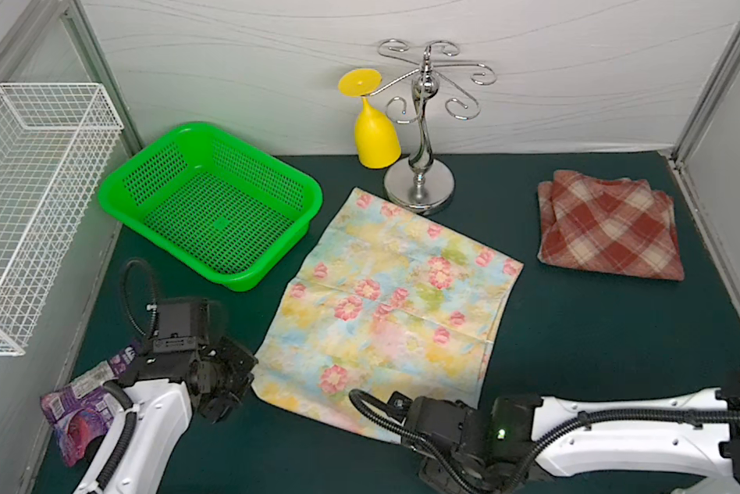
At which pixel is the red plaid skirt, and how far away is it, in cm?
(611, 224), 109.6 cm
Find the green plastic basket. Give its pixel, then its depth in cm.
(215, 200), 115.2 cm
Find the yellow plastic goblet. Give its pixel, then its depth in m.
(377, 140), 1.041 m
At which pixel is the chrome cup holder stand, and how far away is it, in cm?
(423, 181), 116.9 cm
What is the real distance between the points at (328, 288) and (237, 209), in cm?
26.9
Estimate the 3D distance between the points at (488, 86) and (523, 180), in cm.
27.3
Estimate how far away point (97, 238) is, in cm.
108.6
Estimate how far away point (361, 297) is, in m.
1.000
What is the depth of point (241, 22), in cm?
102.9
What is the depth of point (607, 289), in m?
1.043
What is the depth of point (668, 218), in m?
1.109
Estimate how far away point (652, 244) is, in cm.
105.5
